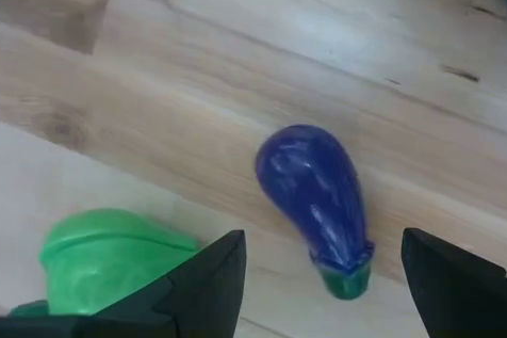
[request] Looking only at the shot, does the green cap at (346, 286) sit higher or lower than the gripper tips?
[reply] lower
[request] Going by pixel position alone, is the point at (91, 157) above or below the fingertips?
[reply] above
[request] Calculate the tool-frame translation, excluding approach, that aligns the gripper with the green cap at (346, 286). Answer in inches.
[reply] right: 0.4 in, down: 1.2 in
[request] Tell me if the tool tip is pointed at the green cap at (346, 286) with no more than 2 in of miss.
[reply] yes
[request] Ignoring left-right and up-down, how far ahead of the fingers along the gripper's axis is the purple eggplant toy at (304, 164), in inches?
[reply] approx. 0.9 in
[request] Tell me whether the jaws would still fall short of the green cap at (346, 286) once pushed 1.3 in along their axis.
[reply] no
